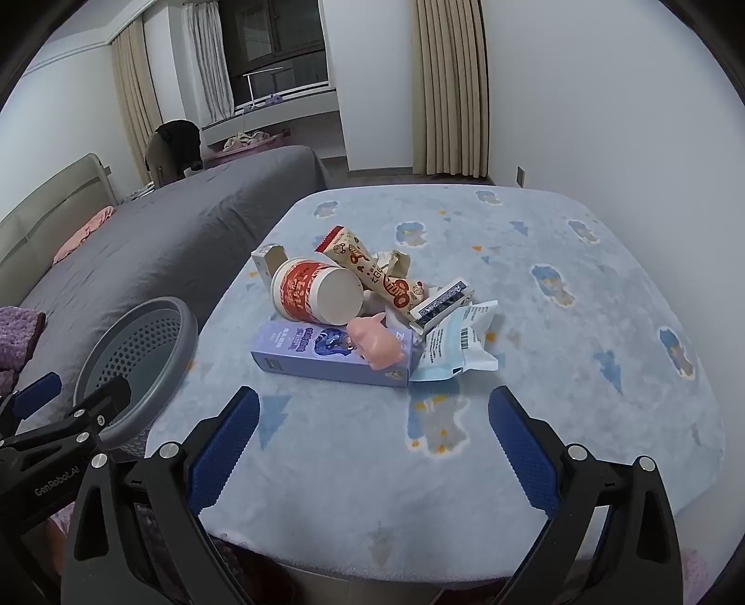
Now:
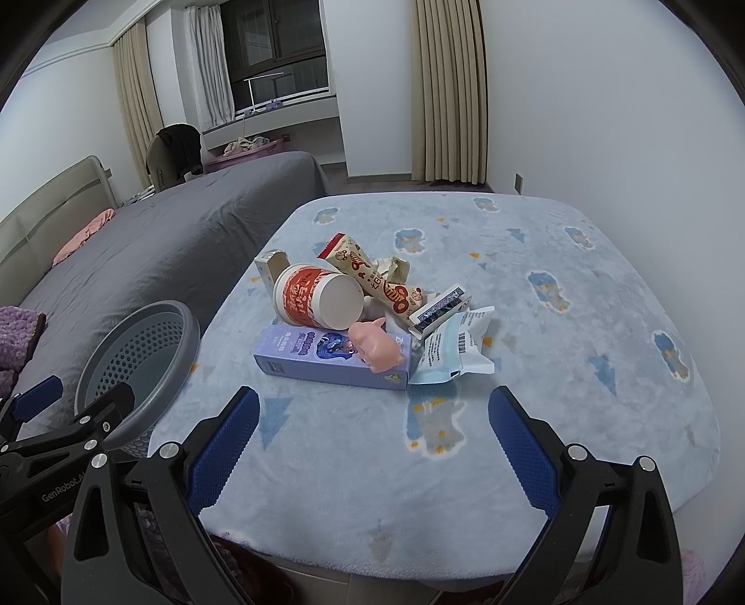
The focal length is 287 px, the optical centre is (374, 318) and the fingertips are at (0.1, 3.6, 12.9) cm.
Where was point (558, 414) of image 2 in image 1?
[563, 413]
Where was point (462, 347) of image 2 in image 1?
[464, 343]
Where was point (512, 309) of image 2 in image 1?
[516, 304]
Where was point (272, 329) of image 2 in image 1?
[270, 325]
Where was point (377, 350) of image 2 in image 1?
[377, 347]
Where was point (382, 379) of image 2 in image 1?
[383, 376]
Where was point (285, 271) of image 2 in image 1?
[282, 265]
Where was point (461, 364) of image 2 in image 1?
[464, 361]
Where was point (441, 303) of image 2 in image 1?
[442, 297]
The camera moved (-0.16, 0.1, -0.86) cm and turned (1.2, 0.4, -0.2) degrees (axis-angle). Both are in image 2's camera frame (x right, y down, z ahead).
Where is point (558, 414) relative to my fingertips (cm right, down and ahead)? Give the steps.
Match in image 1: (563, 413)
Lens distortion: too large to triangulate
Depth by eye ≈ 21.6 cm
Right of the camera ≈ 17.1 cm
Down from the camera ≈ 9.0 cm
Offset = (right, down, depth) − fingertips = (17.1, 9.0, 21.6) − (0.1, 3.6, 12.9) = (17.0, 5.4, 8.7) cm
If I closed now, would that point be between the fingertips? no
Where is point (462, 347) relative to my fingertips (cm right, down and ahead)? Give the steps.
Match in image 1: (464, 343)
Lens distortion: small
Without the rotation = (464, 343) rotated by (-1.2, -0.4, 0.2) degrees = (462, 349)
Shift in y = 349 − 347 = 2 px, too small to triangulate
Depth by eye ≈ 23.8 cm
Right of the camera ≈ 7.5 cm
Down from the camera ≈ 2.6 cm
Offset = (right, down, depth) − fingertips = (7.5, 2.6, 23.8) − (0.1, 3.6, 12.9) = (7.4, -1.0, 10.9) cm
If I closed now, would that point be between the fingertips? no
